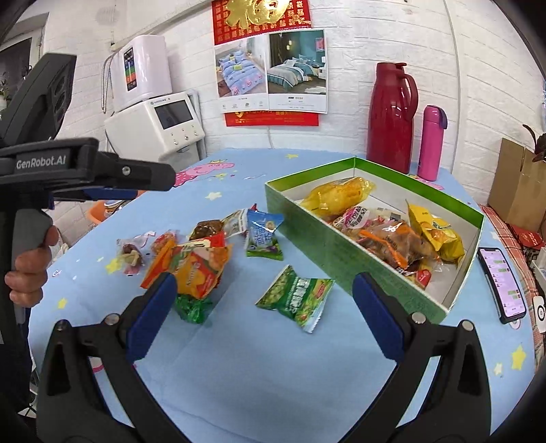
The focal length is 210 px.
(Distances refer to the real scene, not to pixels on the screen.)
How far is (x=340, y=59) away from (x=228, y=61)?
15.19 inches

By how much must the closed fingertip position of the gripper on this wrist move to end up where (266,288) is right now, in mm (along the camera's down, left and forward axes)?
(49, -2, 100)

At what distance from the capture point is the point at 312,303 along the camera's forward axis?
0.178 meters

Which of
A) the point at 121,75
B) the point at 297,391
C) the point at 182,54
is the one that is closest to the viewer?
the point at 297,391

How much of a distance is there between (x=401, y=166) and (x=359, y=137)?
183 mm

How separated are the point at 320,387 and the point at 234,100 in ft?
2.607

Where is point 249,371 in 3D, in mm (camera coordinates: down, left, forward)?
(139, 12, 147)

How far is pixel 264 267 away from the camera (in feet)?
0.846

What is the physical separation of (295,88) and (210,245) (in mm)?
563

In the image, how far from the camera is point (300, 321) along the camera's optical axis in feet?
0.559

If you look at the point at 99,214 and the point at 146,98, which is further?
the point at 99,214

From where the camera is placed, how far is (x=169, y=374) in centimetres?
14.1

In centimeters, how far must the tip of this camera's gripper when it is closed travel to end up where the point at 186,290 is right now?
9.1

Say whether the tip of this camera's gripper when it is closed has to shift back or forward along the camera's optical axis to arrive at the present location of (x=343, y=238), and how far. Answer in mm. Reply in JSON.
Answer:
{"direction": "forward", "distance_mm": 57}

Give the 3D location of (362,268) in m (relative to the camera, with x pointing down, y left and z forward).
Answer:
(0.050, -0.092, 0.174)

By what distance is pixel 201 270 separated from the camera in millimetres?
188

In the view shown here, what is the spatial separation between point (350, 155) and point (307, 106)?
0.207 m

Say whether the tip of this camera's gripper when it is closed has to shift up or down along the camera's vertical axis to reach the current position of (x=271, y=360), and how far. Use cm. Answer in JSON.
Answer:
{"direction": "down", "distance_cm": 9.5}

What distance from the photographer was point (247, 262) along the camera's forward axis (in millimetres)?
268

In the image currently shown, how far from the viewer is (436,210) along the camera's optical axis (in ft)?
0.817

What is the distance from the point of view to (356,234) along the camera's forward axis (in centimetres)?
23.5

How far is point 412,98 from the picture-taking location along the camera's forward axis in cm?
33.6

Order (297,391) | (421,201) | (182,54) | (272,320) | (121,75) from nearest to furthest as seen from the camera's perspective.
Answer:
1. (297,391)
2. (272,320)
3. (421,201)
4. (121,75)
5. (182,54)

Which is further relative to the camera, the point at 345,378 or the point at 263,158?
the point at 263,158

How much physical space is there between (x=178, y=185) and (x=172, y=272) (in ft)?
1.289

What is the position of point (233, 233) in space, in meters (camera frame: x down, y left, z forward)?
(0.026, 0.040, 0.282)

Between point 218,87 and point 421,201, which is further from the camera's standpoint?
point 218,87
